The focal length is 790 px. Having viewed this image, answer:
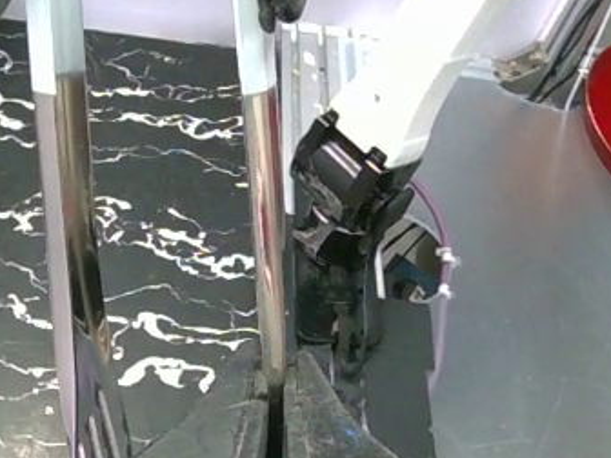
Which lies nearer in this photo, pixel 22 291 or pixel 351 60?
pixel 22 291

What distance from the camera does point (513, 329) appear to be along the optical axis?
26.85 inches

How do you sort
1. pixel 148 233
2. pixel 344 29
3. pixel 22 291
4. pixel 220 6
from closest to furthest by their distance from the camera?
pixel 22 291
pixel 148 233
pixel 220 6
pixel 344 29

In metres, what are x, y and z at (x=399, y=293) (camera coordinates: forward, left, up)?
(0.681, -0.080, -0.056)

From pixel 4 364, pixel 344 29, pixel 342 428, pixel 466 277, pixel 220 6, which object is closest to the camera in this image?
pixel 342 428

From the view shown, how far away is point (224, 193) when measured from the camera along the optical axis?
0.707 m

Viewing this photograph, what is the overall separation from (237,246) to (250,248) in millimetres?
11

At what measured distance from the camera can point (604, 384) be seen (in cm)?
66.7

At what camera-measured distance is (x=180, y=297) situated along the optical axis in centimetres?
63.4

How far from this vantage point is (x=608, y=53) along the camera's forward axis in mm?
894

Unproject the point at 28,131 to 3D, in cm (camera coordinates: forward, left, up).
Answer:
(70.6, 25.0, 8.7)

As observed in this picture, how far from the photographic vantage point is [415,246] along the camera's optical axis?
70.7 cm

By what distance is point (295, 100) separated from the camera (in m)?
0.796

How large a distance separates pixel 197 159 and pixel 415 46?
272mm

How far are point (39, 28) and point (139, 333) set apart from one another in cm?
52.3

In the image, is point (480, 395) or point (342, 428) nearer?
point (342, 428)

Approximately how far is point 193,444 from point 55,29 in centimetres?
5.7

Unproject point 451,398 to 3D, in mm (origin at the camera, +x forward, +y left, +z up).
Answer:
(627, -117, -136)

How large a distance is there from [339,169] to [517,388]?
0.243 m

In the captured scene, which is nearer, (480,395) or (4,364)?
(4,364)

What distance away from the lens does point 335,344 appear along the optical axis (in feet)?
2.075

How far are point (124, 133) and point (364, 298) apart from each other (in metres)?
0.269

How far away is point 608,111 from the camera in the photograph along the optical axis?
0.858m
